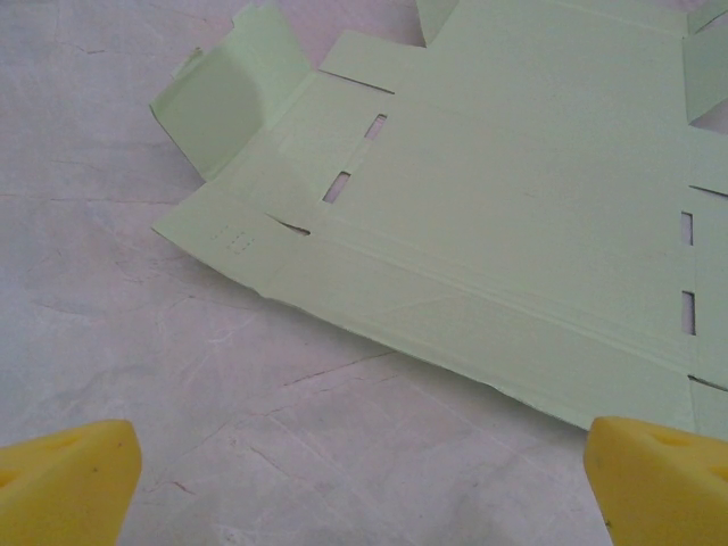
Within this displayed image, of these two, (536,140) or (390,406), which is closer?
(390,406)

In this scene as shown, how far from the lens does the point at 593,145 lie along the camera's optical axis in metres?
0.219

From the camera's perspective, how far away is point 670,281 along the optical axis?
0.175 metres

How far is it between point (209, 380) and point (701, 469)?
0.411 feet

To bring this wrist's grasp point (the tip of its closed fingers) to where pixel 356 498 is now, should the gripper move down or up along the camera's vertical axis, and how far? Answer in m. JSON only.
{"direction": "down", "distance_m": 0.029}

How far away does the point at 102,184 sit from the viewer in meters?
0.187

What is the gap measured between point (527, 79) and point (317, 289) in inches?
7.05

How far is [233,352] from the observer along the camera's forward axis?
149mm

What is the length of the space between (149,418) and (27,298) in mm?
66

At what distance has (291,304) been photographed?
15.7 cm

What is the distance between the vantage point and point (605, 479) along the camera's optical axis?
8.7 centimetres

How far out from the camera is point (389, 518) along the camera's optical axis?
0.124 meters

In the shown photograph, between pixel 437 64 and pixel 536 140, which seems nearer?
pixel 536 140

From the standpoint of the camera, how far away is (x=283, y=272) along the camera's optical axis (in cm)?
16.7

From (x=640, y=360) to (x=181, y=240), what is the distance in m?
0.168

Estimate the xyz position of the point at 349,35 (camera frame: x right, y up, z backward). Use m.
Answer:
(-0.005, 0.140, -0.261)

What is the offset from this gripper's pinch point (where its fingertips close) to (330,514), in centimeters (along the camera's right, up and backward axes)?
(-0.8, -3.2, -3.1)

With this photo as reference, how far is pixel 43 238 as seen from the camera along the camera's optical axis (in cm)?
17.0

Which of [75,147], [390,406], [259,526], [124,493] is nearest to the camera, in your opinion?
[124,493]

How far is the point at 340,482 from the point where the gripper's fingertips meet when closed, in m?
0.044

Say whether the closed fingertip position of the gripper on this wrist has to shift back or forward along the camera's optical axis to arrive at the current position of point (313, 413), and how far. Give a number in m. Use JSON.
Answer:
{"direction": "forward", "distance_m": 0.046}

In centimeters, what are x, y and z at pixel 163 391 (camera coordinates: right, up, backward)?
(-6.1, -3.7, -14.0)

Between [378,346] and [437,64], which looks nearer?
[378,346]

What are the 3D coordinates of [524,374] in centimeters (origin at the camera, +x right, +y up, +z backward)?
(5.6, -3.4, -15.0)

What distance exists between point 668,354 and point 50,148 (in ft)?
0.867

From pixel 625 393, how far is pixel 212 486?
13.5 cm

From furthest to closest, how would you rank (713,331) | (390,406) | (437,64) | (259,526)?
1. (437,64)
2. (713,331)
3. (390,406)
4. (259,526)
